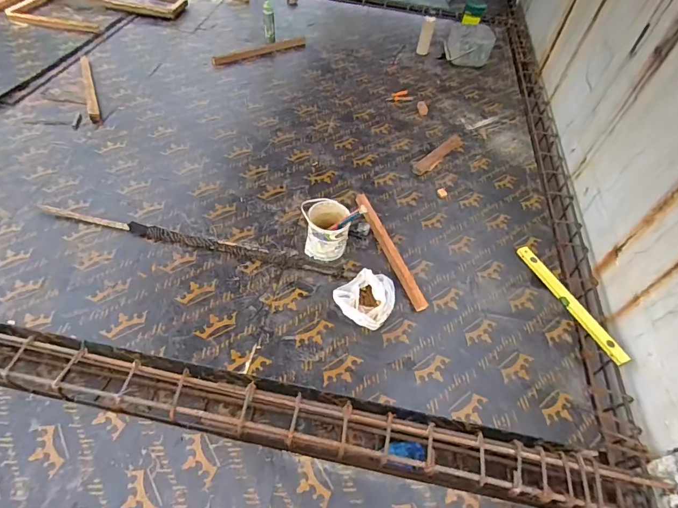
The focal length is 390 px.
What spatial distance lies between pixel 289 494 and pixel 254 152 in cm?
167.8

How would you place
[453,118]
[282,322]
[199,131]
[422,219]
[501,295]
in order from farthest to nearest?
1. [453,118]
2. [199,131]
3. [422,219]
4. [501,295]
5. [282,322]

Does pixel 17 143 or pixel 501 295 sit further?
pixel 17 143

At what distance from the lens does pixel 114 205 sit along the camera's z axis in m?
1.82

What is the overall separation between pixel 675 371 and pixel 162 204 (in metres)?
2.18

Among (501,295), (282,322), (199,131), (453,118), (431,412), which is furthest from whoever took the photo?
(453,118)

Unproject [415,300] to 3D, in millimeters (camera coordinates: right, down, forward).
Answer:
(315, 192, 1614)

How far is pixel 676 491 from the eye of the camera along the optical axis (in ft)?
4.06

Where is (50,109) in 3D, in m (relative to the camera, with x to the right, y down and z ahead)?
(-1.718, -0.863, 2.272)

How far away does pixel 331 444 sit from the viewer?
125.4 cm

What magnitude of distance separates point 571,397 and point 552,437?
0.20m

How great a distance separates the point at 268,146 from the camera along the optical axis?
2.22 meters

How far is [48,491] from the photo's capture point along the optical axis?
3.630 feet

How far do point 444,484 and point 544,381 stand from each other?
561 mm

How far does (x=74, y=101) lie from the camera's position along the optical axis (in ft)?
7.66

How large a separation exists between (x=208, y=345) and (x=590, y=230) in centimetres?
192.8

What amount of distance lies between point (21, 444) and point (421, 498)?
48.56 inches

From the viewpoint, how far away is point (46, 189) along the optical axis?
1871mm

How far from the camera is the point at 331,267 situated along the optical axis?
5.605 feet

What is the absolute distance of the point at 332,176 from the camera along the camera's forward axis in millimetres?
2102

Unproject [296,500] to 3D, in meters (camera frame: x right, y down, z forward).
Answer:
(-0.128, 0.729, 1.147)

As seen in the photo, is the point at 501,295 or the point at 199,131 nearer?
the point at 501,295
